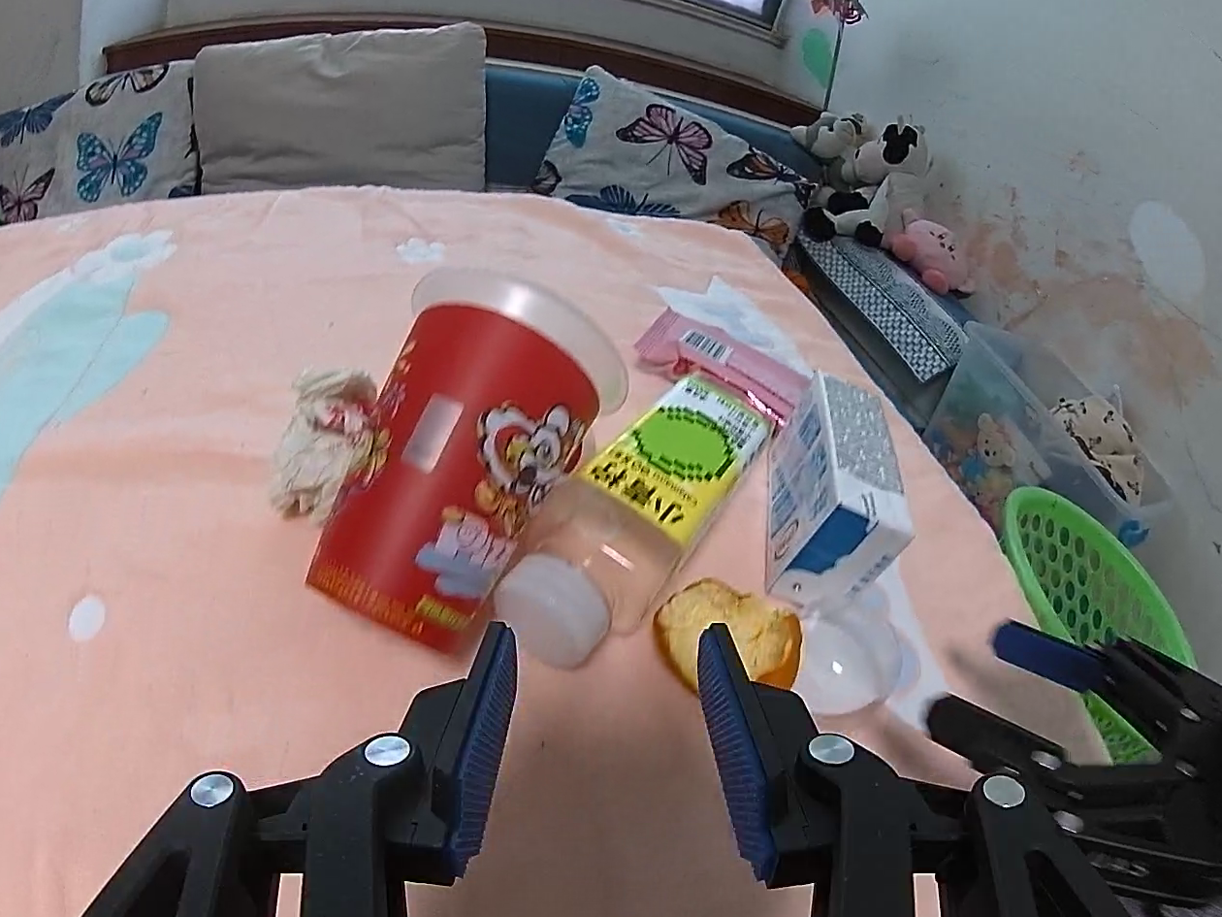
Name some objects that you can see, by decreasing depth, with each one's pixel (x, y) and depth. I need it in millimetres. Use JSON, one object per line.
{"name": "butterfly print pillow", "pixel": [620, 147], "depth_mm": 1066}
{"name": "grey cushion", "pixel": [402, 109], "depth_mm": 901}
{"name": "clear plastic storage box", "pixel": [993, 429], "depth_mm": 814}
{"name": "green plastic basket", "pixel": [1081, 585], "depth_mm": 437}
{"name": "pink snack package", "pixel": [675, 345], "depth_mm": 349}
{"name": "clear plastic cup", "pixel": [852, 658], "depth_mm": 252}
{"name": "blue white carton", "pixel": [839, 514], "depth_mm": 225}
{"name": "clear plastic bottle", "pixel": [607, 540], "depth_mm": 215}
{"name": "bread piece", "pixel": [767, 638], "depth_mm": 208}
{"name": "red paper bucket", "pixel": [493, 393], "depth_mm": 180}

